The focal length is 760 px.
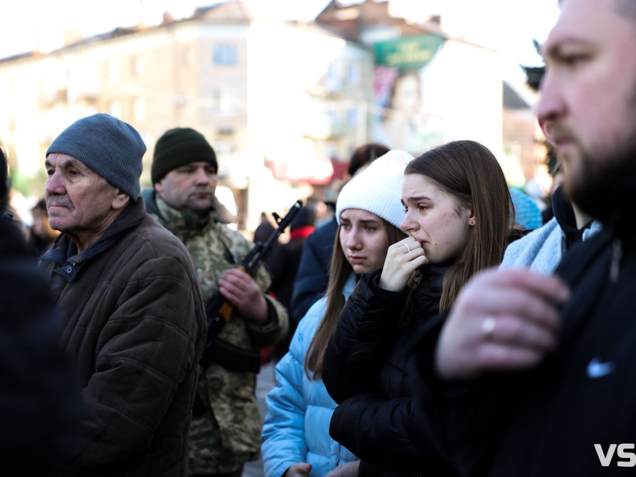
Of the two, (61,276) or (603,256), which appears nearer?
(603,256)

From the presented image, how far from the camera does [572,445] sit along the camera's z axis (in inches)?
39.6

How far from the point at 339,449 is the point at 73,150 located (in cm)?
152

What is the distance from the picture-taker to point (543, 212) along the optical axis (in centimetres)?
558

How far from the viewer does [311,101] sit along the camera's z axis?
46.7 metres

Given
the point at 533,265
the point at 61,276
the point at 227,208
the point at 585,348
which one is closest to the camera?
the point at 585,348

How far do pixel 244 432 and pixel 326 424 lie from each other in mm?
1250

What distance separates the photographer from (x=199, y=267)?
4273 millimetres

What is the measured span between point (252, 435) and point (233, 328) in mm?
592

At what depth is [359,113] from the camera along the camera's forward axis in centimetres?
4895

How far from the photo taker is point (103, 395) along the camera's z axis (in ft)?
8.13

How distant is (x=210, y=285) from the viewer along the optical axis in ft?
13.9

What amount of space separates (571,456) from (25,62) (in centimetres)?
5908

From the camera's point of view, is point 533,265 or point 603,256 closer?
point 603,256

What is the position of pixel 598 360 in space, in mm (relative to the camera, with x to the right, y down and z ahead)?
(374, 163, 1015)

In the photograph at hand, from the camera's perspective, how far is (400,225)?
2.77m

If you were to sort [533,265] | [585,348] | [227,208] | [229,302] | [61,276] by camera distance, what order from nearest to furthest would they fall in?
[585,348] → [533,265] → [61,276] → [229,302] → [227,208]

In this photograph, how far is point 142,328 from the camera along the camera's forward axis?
259 cm

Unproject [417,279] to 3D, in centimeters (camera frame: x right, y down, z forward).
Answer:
(34, 14, 256)

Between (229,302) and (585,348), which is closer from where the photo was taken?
(585,348)

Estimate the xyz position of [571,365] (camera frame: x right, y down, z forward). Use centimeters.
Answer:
(35, 18, 104)

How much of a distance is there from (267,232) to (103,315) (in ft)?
12.2

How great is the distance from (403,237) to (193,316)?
0.93 meters
